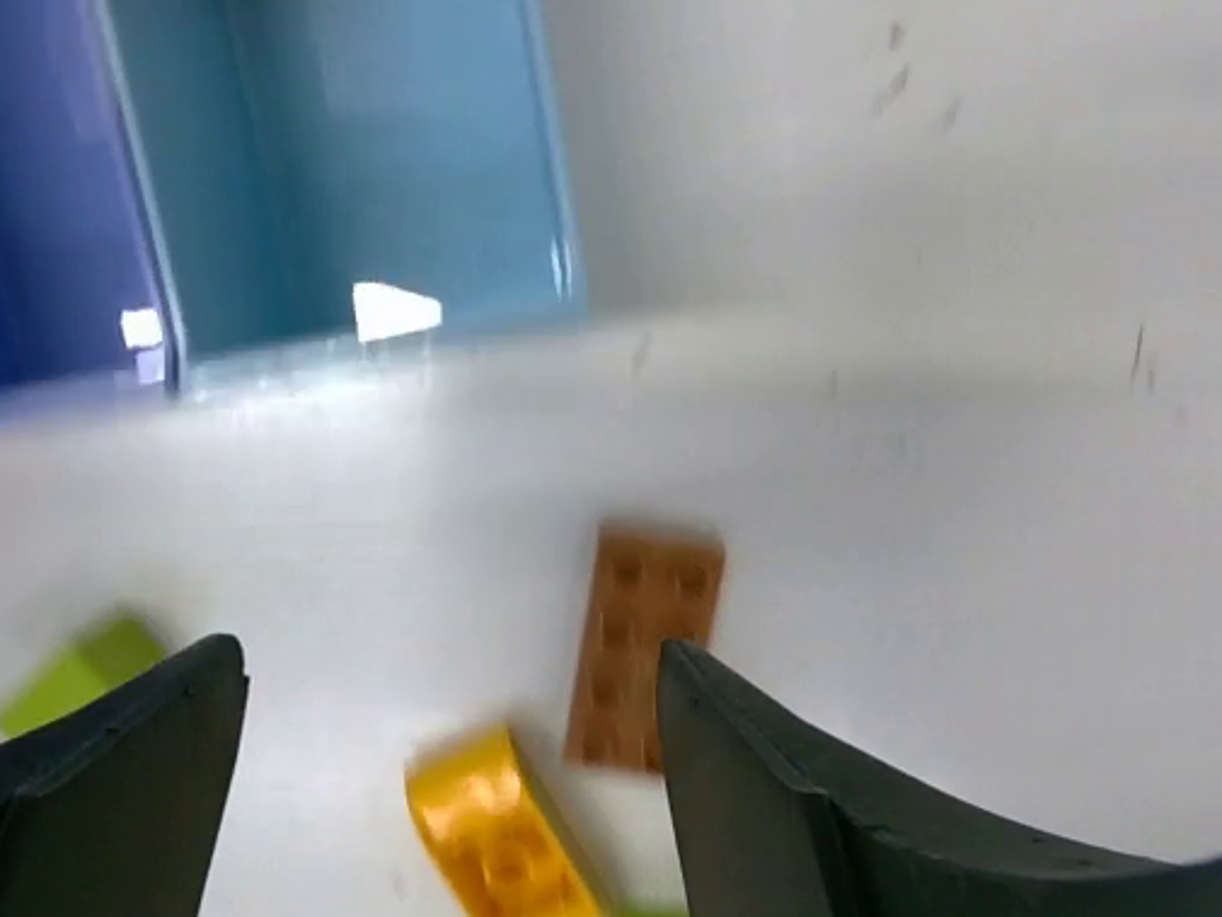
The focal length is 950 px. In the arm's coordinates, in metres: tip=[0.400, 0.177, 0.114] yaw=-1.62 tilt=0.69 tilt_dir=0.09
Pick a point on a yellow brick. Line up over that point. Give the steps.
Yellow brick: pixel (504, 848)
Going straight down, the gripper lands at: (508, 541)
Gap right in the image ≈ 0.001 m
Gap up in the image ≈ -0.077 m
Image right, in the arm's axes = (cos(yaw), sin(yaw)) = (cos(-1.62), sin(-1.62)) = (-0.049, -0.999)
Image up, in the arm's axes = (-sin(yaw), cos(yaw)) = (0.999, -0.049)
Move = gap right × image right + gap up × image up = 0.001 × (-0.049, -0.999) + (-0.077) × (0.999, -0.049) = (-0.077, 0.003) m
New position = tip + move = (0.400, 0.177) + (-0.077, 0.003) = (0.323, 0.180) m
Length of the move = √((-0.077)² + 0.003²) = 0.077 m
Lined up already (within 0.02 m)? 0.077 ≥ 0.02, so no
